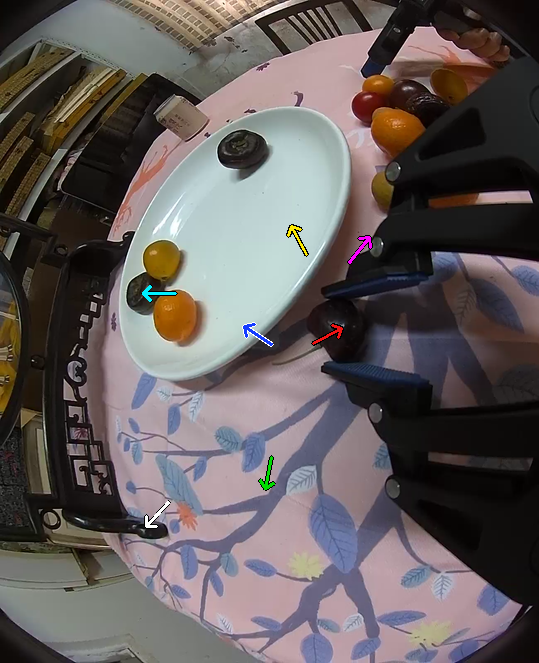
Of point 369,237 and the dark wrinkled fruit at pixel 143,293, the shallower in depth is point 369,237.
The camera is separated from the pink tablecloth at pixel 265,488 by 5.3 in.
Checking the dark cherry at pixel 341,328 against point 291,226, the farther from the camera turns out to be point 291,226.
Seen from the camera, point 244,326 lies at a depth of 6.3 in.
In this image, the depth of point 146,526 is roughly 6.7 in.
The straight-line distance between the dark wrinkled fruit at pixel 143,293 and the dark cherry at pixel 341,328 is 7.3 in.
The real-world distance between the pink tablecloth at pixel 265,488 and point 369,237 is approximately 6.4 in.
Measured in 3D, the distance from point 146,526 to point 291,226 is 11.3 in.
